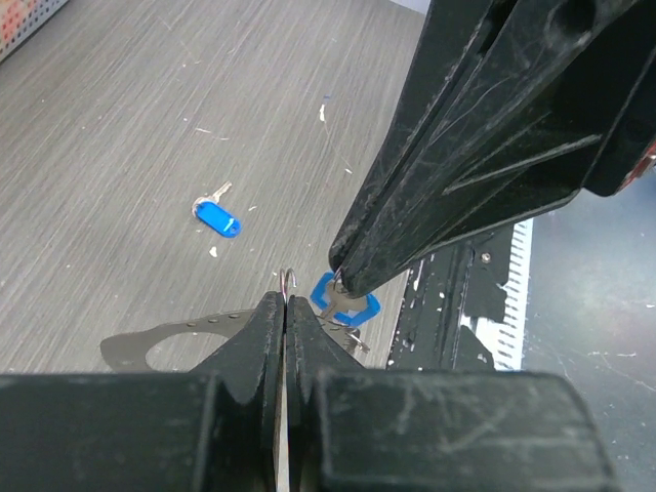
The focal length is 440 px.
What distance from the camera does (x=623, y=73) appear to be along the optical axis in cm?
11.2

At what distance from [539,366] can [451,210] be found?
387 millimetres

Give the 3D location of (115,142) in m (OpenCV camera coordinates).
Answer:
(-0.227, -0.110, 0.455)

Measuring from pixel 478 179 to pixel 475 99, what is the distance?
0.078 feet

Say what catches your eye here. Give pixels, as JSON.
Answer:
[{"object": "blue-headed key", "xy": [365, 308]}, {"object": "keyring", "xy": [288, 276]}]

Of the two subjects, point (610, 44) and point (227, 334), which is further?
point (227, 334)

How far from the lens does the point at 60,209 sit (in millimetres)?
405

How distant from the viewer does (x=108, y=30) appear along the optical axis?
1.733 feet

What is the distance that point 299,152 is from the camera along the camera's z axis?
0.510m

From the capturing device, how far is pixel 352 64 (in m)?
0.606

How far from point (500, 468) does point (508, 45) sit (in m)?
0.094

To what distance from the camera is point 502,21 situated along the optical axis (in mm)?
105

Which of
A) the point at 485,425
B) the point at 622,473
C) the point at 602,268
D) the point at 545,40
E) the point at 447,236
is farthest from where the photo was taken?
the point at 602,268

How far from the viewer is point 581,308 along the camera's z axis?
19.66 inches

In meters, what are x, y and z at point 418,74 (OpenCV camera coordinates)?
(0.022, -0.043, 0.113)

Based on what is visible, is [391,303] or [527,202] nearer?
[527,202]

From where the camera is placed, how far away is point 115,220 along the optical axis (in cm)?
41.4

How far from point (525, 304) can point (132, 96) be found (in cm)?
49.0
